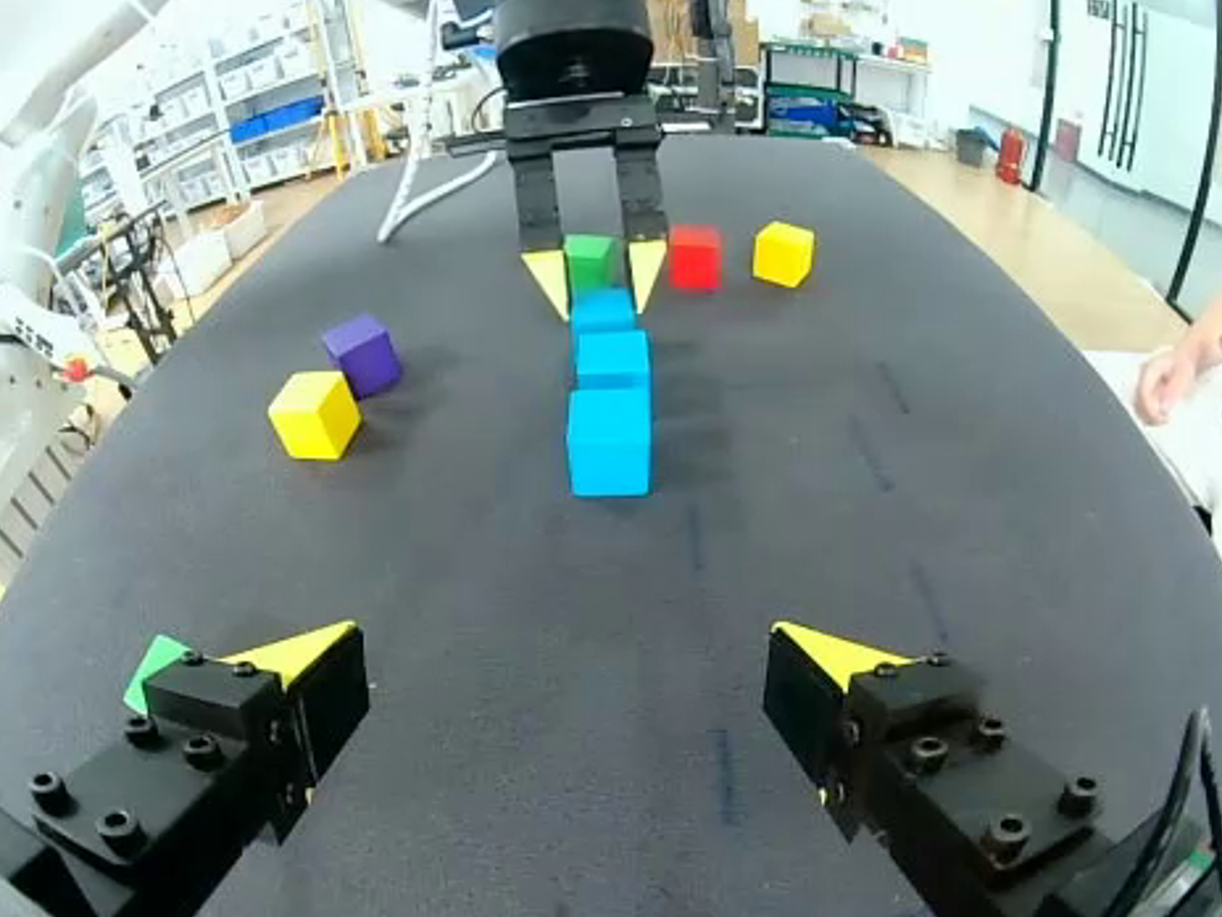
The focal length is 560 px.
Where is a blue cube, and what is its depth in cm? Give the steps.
Position in the image: (607, 417)
Endpoints: (608, 391), (608, 496)
Span in pixels = 496 - 391 = 105 px
True span ≈ 4.1 cm
Distance = focal length × true span / span in pixels = 560 × 4.1 / 105 = 21.9 cm
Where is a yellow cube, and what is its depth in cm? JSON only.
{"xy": [314, 415], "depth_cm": 22.6}
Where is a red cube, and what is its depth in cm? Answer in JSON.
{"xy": [693, 246], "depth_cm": 31.8}
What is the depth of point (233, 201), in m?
3.165
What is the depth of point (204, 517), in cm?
22.2
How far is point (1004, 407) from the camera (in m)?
0.235
